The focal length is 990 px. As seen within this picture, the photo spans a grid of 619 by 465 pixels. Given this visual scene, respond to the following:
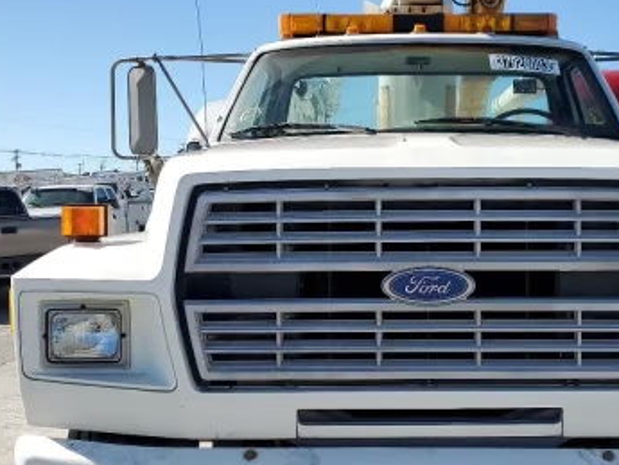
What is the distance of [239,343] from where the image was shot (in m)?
2.99

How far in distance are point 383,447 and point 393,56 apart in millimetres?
2322

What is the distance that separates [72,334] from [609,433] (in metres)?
1.65

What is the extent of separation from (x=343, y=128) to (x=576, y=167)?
139 centimetres

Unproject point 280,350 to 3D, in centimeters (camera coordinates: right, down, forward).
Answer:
(-8, 35, 296)

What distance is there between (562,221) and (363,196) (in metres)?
0.60

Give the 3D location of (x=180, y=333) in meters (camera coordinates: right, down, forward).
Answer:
(-0.38, 0.30, 3.00)

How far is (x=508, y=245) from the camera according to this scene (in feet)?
9.57

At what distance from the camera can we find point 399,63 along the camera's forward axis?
4.72 meters

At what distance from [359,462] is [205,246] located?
79 cm

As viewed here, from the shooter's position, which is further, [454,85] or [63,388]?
[454,85]

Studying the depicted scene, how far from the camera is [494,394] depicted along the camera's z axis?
113 inches

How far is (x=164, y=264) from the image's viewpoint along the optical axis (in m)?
3.01

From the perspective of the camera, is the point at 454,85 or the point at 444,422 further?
the point at 454,85

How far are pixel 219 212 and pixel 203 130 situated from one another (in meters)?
1.93

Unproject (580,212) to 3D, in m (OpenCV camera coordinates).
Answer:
(0.81, -0.06, 2.92)

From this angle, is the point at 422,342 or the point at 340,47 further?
the point at 340,47

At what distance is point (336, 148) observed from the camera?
3.43 m

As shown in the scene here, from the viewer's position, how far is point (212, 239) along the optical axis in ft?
9.90

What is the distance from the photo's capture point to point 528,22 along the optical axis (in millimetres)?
5551

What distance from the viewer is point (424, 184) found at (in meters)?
2.96
